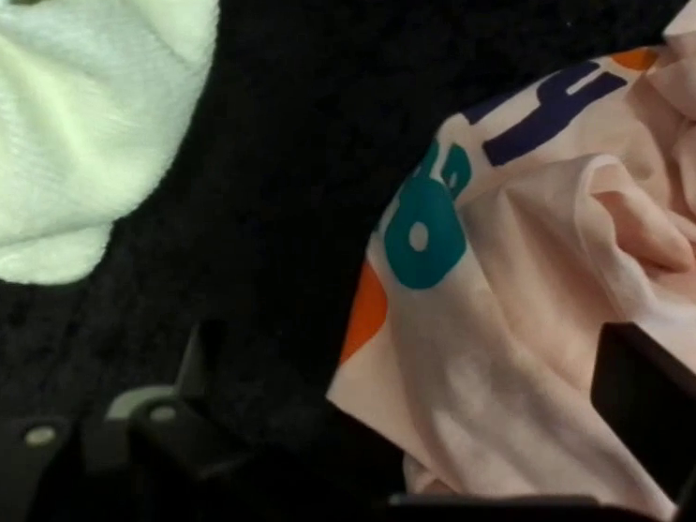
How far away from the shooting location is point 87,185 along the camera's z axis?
0.600 feet

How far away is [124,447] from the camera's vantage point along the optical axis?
0.108m

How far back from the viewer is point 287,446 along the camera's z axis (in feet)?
0.853

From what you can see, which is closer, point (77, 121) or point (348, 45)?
point (77, 121)

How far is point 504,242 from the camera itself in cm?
21.4

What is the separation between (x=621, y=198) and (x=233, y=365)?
141 mm

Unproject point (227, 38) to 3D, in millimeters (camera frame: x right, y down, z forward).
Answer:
(-42, -77, 232)

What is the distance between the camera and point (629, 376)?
15.2 centimetres

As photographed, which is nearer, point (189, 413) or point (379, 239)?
point (189, 413)

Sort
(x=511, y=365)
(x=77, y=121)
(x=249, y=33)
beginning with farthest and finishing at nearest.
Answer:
1. (x=249, y=33)
2. (x=511, y=365)
3. (x=77, y=121)

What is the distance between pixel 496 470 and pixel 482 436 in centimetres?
1.4

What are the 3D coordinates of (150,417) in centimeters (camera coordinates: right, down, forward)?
(-3.2, 2.6, 11.0)

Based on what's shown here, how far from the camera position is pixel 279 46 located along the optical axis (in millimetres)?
236

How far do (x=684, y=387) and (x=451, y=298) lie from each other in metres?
0.088

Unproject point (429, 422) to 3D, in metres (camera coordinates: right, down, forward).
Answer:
(0.027, 0.054, 0.233)

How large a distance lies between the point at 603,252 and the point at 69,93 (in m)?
0.149

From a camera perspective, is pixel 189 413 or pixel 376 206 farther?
pixel 376 206

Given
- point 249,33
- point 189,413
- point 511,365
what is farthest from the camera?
point 249,33

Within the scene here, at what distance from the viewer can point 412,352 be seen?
229 mm

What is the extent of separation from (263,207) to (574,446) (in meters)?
0.127

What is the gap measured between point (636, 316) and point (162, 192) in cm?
15.5

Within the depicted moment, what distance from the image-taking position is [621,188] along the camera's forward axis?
21.0 centimetres

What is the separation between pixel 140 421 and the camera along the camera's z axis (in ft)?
0.359
